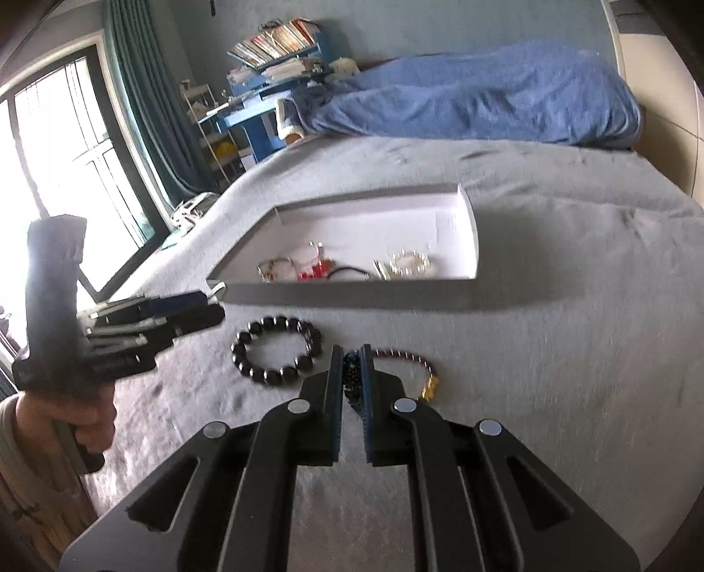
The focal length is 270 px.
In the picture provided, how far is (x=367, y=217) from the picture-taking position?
0.374 metres

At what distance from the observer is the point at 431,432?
6.3 cm

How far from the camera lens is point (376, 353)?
20.5 cm

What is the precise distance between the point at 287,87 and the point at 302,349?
56.99 inches

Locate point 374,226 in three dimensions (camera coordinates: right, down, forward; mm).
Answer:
(34, -82, 351)

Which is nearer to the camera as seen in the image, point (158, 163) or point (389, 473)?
point (389, 473)

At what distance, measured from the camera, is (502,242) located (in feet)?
0.883

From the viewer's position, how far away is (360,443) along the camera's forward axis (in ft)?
0.506

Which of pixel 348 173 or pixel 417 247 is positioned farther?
pixel 348 173

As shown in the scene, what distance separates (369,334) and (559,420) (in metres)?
0.165

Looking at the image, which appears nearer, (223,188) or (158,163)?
(158,163)

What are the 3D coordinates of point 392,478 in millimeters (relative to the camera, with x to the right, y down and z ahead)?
(26, 113, 131)

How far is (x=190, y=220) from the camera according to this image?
4.652 ft

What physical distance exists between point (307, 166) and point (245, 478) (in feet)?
2.515

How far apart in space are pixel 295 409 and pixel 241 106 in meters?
1.806

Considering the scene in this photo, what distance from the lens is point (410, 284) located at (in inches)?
8.16

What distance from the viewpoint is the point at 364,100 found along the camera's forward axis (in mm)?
824

